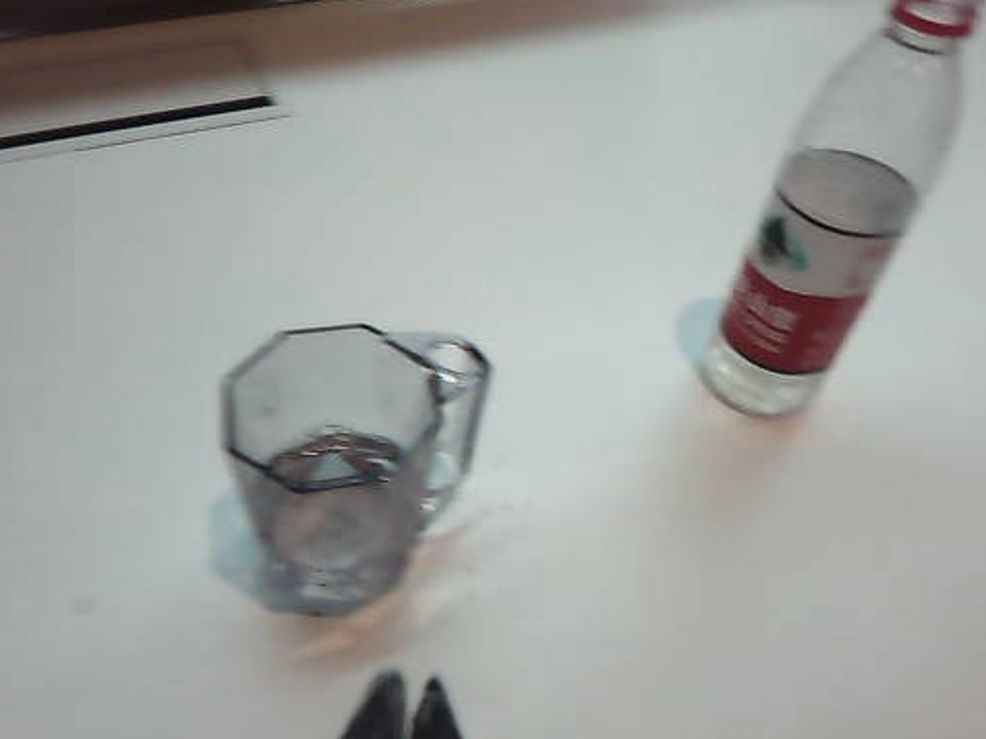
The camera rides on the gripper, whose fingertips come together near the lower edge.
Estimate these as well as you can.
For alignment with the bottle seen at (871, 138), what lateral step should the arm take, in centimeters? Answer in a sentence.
Lining my fingers up with the bottle seen at (871, 138) takes a sideways move of 15.7 centimeters right.
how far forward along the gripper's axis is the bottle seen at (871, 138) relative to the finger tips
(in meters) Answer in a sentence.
The approach depth from the fingertips to the bottle seen at (871, 138) is about 0.297 meters.
